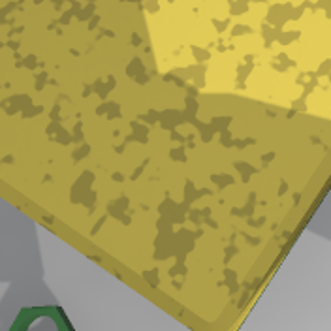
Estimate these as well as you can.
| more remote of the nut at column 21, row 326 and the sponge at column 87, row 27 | The nut. |
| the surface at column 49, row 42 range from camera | 10.6 cm. |
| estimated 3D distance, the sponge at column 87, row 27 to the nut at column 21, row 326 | 5.6 cm. |
